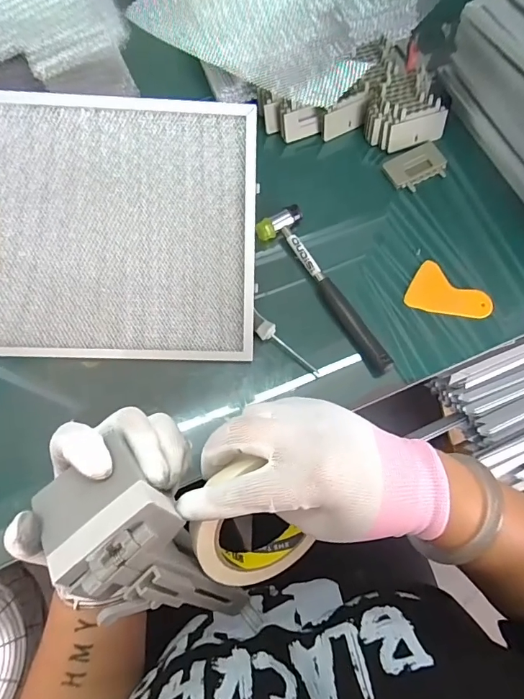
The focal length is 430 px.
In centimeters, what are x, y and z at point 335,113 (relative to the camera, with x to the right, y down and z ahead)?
(9.9, -32.0, 58.0)

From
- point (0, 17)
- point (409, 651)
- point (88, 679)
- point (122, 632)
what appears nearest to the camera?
point (409, 651)

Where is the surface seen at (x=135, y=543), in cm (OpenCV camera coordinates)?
(-6.5, 9.9, 22.0)

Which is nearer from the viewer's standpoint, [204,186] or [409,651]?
[409,651]

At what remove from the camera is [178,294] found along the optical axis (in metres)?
0.49

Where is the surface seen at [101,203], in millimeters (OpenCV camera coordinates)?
(-177, -161, 472)

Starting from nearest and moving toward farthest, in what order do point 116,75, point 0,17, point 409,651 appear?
point 409,651
point 0,17
point 116,75

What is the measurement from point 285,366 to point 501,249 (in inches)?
15.16

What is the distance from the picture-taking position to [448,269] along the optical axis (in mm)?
770

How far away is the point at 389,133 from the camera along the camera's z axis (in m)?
0.59

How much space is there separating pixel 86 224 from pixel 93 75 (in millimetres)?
224

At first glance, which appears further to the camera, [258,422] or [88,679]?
[88,679]

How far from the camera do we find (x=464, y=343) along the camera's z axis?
32.77 inches

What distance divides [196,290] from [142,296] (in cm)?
6.3

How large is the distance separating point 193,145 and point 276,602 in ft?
1.55

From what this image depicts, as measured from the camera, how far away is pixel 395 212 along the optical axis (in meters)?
0.82

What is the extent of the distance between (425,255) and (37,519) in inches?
29.89

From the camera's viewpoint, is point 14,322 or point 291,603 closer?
point 291,603

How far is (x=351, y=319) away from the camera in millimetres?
511

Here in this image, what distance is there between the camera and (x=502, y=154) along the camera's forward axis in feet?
1.89

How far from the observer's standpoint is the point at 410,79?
22.87 inches

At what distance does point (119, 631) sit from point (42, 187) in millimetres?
445

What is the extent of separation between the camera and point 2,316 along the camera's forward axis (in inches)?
19.44
